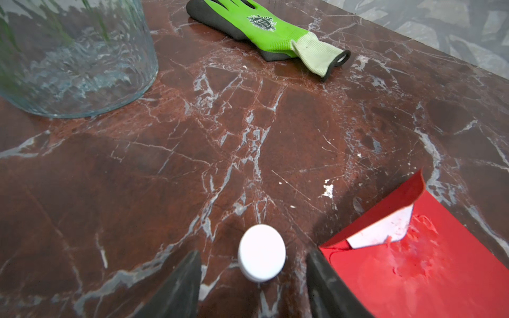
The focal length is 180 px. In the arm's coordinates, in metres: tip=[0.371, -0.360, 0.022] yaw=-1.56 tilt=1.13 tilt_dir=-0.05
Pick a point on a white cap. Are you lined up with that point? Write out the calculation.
White cap: pixel (262, 256)
Going straight down, the gripper lands at: (253, 259)
Error right in the picture ≈ 0.003 m
Error up in the picture ≈ 0.000 m
Picture right, in the arm's axes = (cos(yaw), sin(yaw)) = (cos(-1.56), sin(-1.56)) = (0.011, -1.000)
Picture up, in the arm's axes = (-sin(yaw), cos(yaw)) = (1.000, 0.011)
Move = error right · picture right + error up · picture up = 0.003 · (0.011, -1.000) + 0.000 · (1.000, 0.011) = (0.000, -0.003) m
New position = tip + move = (0.371, -0.360) + (0.000, -0.003) = (0.371, -0.363) m
Distance to move = √(0.000² + (-0.003)²) = 0.003 m
Lined up (within 0.02 m)? 0.003 < 0.02, so yes
